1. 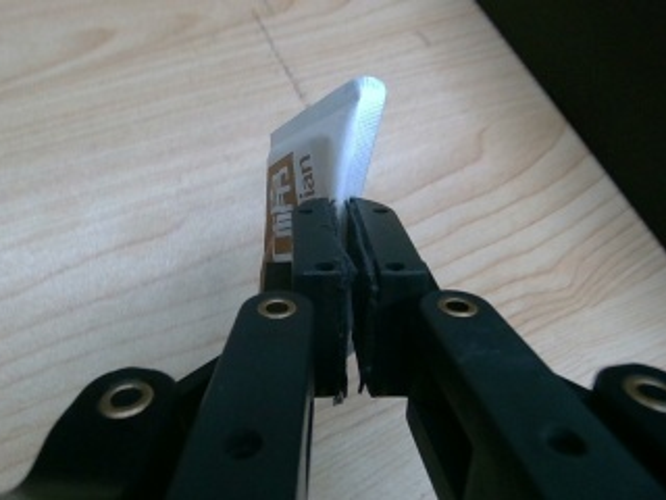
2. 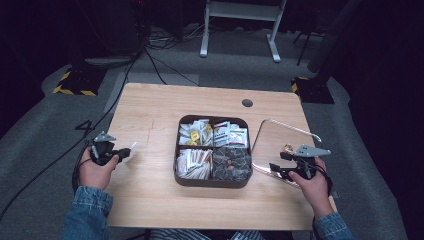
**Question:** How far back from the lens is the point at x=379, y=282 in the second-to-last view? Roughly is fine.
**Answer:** Roughly 84 millimetres

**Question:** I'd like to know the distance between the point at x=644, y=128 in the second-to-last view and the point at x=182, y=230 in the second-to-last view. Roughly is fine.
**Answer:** Roughly 183 millimetres

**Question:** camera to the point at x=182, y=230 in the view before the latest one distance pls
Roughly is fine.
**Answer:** Roughly 152 millimetres

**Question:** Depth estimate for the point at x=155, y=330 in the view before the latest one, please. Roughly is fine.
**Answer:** Roughly 137 millimetres

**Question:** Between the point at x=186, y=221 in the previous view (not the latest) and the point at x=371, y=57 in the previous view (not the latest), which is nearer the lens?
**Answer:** The point at x=186, y=221 in the previous view (not the latest)

